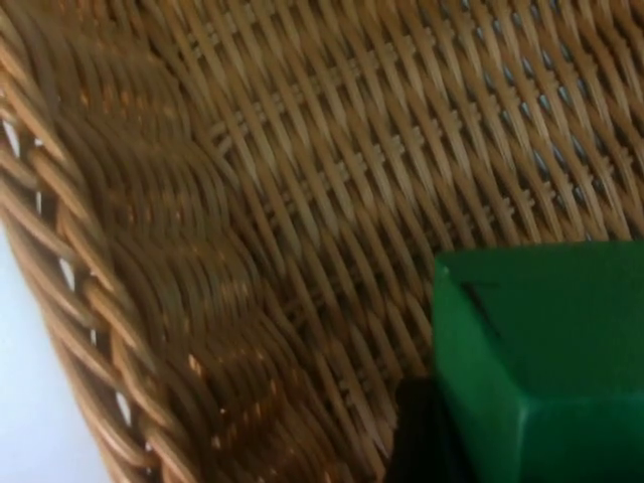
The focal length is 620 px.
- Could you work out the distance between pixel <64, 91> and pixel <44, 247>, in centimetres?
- around 3.5 centimetres
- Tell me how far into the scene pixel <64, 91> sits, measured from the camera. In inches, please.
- around 4.6 inches
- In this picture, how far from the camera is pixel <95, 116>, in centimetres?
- around 12.4 centimetres
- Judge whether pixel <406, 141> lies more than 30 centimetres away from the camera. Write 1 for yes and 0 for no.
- 0
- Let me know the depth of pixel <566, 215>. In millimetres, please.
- around 155 millimetres
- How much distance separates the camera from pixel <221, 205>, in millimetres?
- around 152 millimetres
